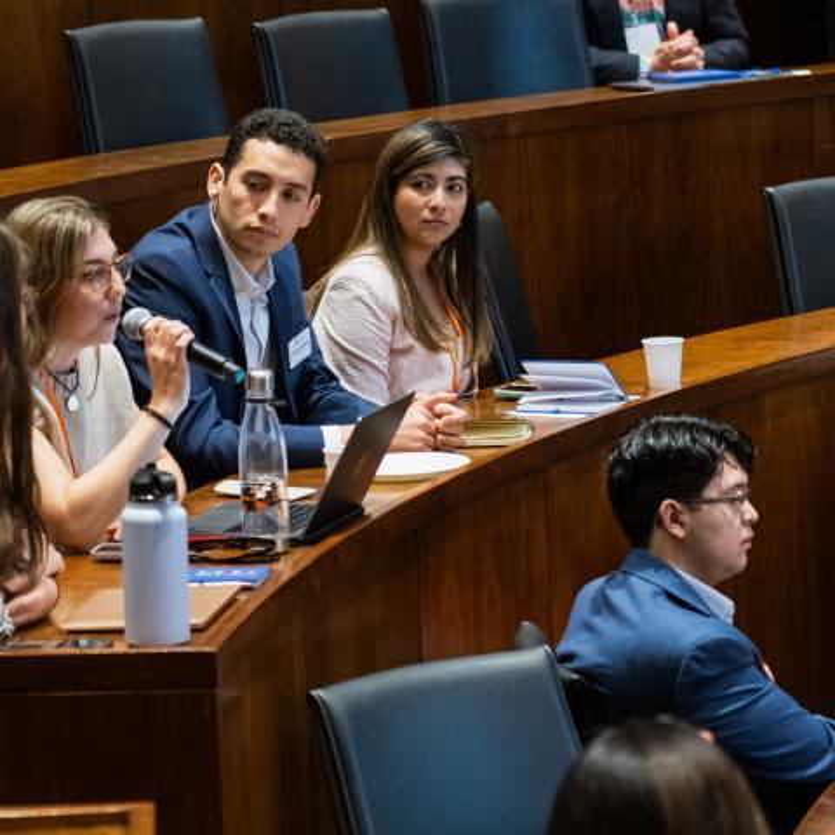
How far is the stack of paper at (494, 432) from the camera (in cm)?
568.4
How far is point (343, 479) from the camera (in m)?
4.61
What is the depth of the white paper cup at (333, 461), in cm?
498.4
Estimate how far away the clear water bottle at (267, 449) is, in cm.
457.8
